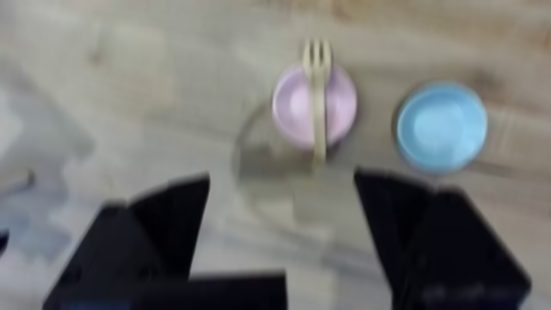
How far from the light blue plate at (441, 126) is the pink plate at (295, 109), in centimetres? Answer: 13.7 cm
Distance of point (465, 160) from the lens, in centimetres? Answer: The depth is 29.0 cm.
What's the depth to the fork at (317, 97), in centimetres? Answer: About 29.8 cm.
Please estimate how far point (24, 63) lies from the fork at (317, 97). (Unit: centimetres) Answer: Roughly 31.1 cm in a straight line.
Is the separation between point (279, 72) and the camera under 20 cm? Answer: no
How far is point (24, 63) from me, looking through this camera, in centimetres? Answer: Roughly 33.2 cm from the viewpoint.
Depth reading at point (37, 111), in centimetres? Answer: About 33.9 cm.
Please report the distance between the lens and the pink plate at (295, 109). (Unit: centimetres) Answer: Around 30.5 cm.
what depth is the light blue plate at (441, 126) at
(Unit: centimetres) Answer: I'd say 29.4 cm.
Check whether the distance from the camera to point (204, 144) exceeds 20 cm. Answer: yes
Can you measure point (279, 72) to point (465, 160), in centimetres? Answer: My estimate is 19.2 cm.
